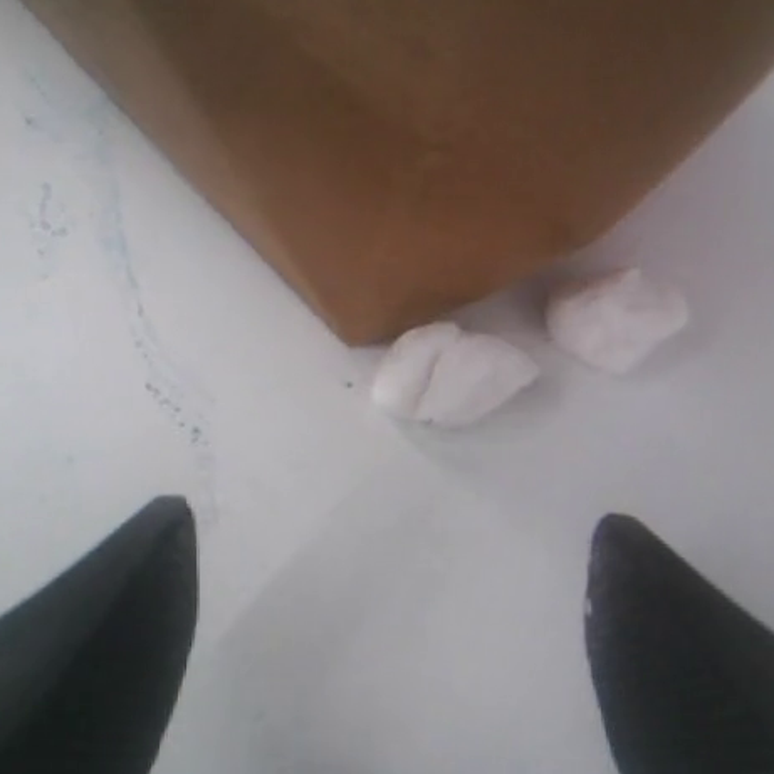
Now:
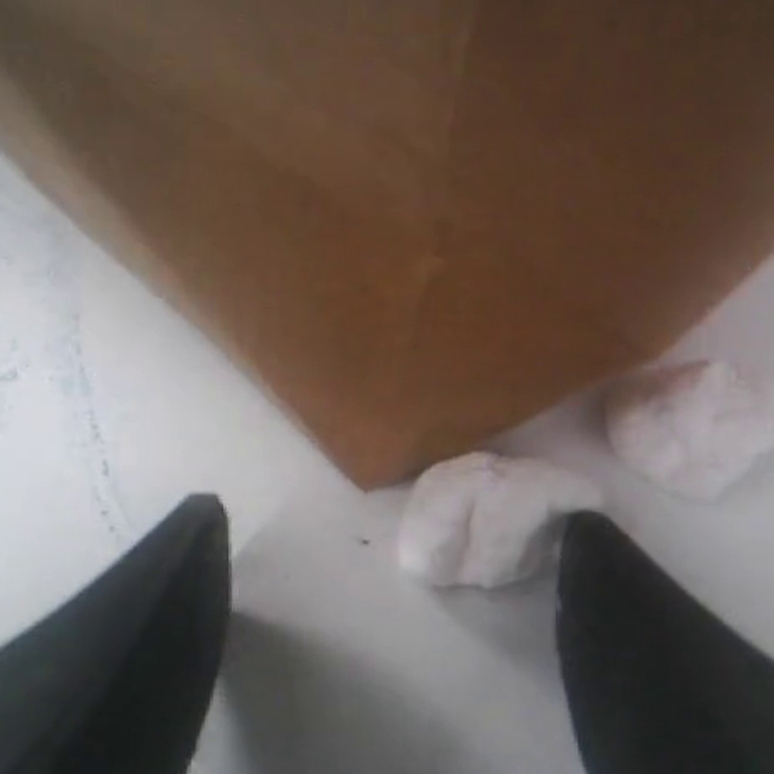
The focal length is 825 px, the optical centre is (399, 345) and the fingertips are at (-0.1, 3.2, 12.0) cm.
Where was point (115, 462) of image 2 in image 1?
[147, 306]
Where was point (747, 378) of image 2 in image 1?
[652, 280]
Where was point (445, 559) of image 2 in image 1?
[415, 401]
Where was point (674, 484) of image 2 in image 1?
[594, 359]
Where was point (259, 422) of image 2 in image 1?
[262, 286]
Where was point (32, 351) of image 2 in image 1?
[79, 214]
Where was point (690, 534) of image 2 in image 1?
[603, 396]
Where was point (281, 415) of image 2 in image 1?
[281, 281]
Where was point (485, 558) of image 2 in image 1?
[445, 401]
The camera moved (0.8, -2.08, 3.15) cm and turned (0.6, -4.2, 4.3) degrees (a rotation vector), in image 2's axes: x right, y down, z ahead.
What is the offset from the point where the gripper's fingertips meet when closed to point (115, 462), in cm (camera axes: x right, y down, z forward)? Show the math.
Match in image 1: (147, 306)
Lens distortion: small
Corrected for the turn = (147, 306) rotated by (-0.6, 4.2, -4.3) degrees = (210, 332)
Shift in y = 332 - 462 = -130 px
Pixels from centre = 332 - 345 = -13 px
Depth = (focal length * move down - pixels from centre * move ahead) / shift = (825 * (-2.08) - (-13) * 3.15) / (-130) = (-1716 - (-40.95)) / (-130) = -1675.05 / (-130) = 12.9 cm
Right of the camera = (x - centre x) * depth / focal length = (115 - 399) * 12.9 / 825 = -4.4 cm
Down from the camera = (y - centre y) * depth / focal length = (462 - 345) * 12.9 / 825 = 1.8 cm
Offset = (right, down, depth) - fingertips = (-4.4, 1.8, 12.9) - (-0.1, 3.2, 12.0) = (-4.3, -1.4, 0.9) cm
Between the fingers? maybe
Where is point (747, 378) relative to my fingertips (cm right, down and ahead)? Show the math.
Match in image 1: (652, 280)
Lens distortion: small
Corrected for the turn = (652, 280) rotated by (-0.6, 4.2, -4.3) degrees = (714, 266)
Shift in y = 266 - 378 = -112 px
Pixels from centre = 266 - 345 = -79 px
Depth = (focal length * move down - pixels from centre * move ahead) / shift = (825 * (-2.08) - (-79) * 3.15) / (-112) = (-1716 - (-248.85)) / (-112) = -1467.15 / (-112) = 13.1 cm
Right of the camera = (x - centre x) * depth / focal length = (747 - 399) * 13.1 / 825 = 5.5 cm
Down from the camera = (y - centre y) * depth / focal length = (378 - 345) * 13.1 / 825 = 0.5 cm
Offset = (right, down, depth) - fingertips = (5.5, 0.5, 13.1) - (-0.1, 3.2, 12.0) = (5.6, -2.7, 1.1) cm
Between the fingers? no
